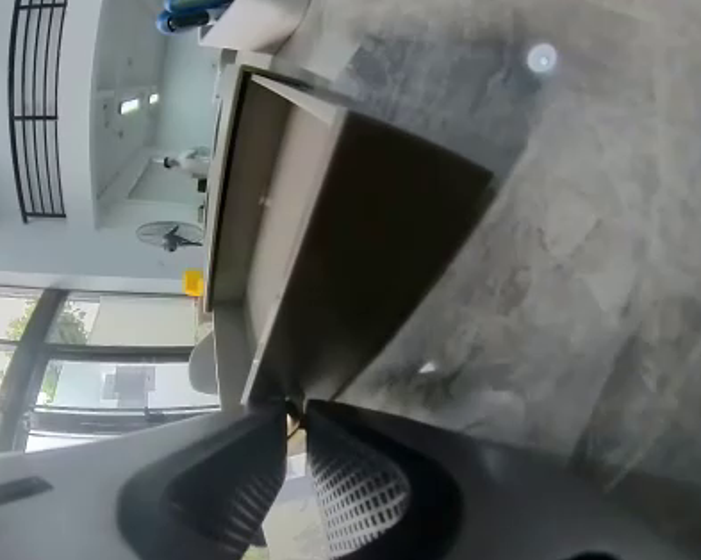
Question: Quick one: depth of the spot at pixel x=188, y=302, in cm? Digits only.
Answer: 322.3

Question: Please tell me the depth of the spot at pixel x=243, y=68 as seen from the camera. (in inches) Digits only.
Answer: 5.4

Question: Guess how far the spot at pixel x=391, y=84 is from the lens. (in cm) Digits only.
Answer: 13.0

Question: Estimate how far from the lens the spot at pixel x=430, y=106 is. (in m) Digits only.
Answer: 0.127

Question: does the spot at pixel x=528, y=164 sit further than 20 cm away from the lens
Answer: no

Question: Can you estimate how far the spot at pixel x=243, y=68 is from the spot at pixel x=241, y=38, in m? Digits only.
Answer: 0.141

